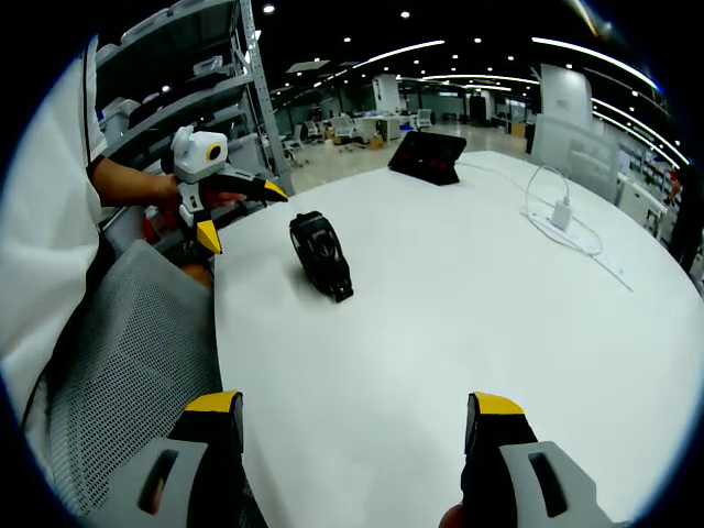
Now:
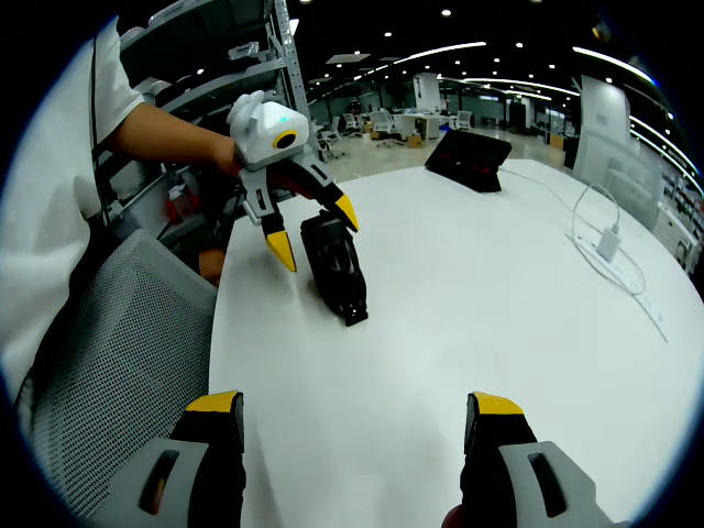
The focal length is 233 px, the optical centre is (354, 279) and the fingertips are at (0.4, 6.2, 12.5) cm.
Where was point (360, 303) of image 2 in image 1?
[345, 282]
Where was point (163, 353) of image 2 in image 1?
[169, 351]
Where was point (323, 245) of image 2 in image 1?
[312, 235]
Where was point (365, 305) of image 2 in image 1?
[350, 283]
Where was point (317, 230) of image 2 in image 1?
[305, 225]
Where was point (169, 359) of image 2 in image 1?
[178, 357]
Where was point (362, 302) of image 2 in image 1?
[348, 281]
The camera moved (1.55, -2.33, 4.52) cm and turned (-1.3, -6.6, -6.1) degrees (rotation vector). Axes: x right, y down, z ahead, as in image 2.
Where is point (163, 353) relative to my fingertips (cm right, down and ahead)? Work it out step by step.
Same point in image 1: (169, 351)
Lens distortion: too large to triangulate
Depth ~ 18.9 cm
Right of the camera ~ -21.8 cm
Down from the camera ~ 8.4 cm
From the fingertips = (right, down, depth) - fingertips = (-21.8, 8.4, 18.9) - (0.4, 6.2, 12.5) = (-22.2, 2.2, 6.4) cm
If I closed now, would that point be between the fingertips? no
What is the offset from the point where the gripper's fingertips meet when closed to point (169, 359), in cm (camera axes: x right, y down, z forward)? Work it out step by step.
Same point in image 1: (178, 357)
Lens distortion: too large to triangulate
Depth ~ 19.4 cm
Right of the camera ~ -21.2 cm
Down from the camera ~ 9.2 cm
From the fingertips = (right, down, depth) - fingertips = (-21.2, 9.2, 19.4) - (0.4, 6.2, 12.5) = (-21.6, 3.0, 6.9) cm
If I closed now, would that point be between the fingertips? no
